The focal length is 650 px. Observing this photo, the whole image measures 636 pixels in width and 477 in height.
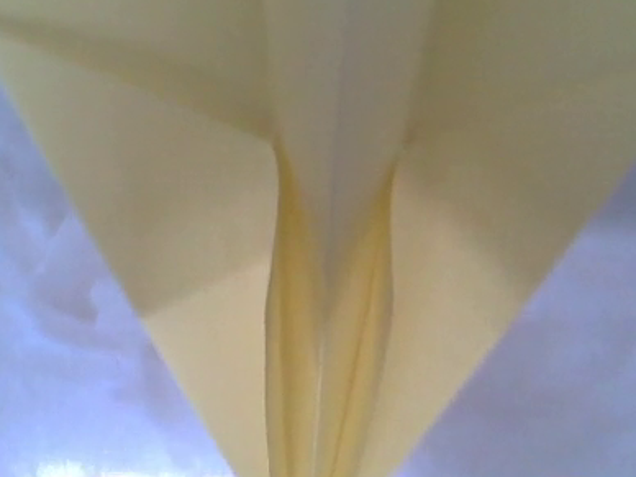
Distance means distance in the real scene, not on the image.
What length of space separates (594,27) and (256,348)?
75 mm

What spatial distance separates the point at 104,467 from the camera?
0.148 metres

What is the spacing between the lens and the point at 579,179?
0.103 m

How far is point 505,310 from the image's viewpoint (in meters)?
0.109

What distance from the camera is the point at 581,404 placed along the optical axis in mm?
140

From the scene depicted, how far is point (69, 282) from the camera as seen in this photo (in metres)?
0.139

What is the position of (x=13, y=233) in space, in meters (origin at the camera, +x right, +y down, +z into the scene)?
(-0.064, -0.001, 0.137)

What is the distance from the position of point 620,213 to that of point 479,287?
0.044 m

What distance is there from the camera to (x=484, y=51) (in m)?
0.101

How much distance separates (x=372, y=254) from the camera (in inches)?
4.23

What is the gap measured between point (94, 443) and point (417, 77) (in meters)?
0.108

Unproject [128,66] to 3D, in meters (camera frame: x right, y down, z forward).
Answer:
(-0.030, -0.027, 0.103)

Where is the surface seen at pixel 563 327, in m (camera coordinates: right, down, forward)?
(0.053, 0.019, 0.137)

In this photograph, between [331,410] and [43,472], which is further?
[43,472]

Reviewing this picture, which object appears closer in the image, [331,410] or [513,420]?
[331,410]

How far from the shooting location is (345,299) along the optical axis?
0.354ft

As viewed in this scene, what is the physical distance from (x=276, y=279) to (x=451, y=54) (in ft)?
0.149

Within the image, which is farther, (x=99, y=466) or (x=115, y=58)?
(x=99, y=466)

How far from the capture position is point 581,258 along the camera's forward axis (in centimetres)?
13.4

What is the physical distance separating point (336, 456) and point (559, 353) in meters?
0.056

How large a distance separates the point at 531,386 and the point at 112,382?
93 millimetres
